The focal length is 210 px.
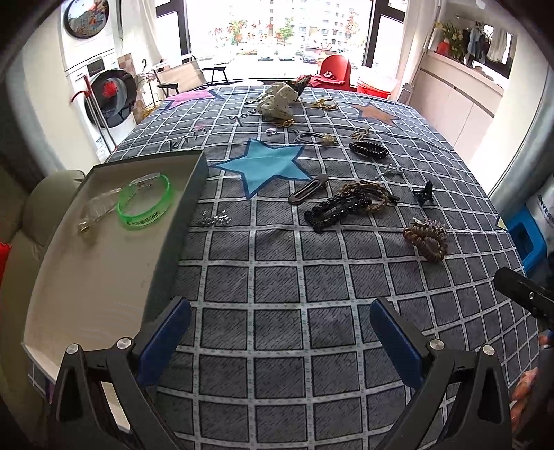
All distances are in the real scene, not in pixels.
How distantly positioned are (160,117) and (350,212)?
466mm

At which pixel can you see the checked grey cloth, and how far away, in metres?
[277,277], 0.180 metres

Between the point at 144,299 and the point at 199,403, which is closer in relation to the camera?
the point at 199,403

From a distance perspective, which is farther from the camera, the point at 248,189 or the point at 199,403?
the point at 248,189

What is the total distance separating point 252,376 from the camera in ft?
0.437

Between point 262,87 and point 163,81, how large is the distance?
4.017 ft

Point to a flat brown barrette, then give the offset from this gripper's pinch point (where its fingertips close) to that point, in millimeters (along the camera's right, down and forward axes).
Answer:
[308,189], offset (34, -90, 110)

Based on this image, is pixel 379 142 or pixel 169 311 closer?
pixel 169 311

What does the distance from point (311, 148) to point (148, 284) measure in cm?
27.1

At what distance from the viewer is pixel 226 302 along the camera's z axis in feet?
0.544

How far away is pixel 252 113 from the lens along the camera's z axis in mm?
367

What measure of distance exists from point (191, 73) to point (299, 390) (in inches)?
74.95

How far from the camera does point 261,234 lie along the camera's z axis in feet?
0.667

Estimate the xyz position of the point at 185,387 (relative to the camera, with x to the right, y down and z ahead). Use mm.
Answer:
(-72, 116, 123)

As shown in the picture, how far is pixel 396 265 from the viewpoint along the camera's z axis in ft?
0.614

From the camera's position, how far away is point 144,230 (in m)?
0.200

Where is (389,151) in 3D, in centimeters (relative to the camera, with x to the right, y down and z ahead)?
(18.5, -14.4, 30.4)

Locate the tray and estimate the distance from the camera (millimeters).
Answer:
[166, 239], 158 millimeters

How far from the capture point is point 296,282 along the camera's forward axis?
17.8 cm

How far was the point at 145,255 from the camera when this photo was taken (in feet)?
0.603
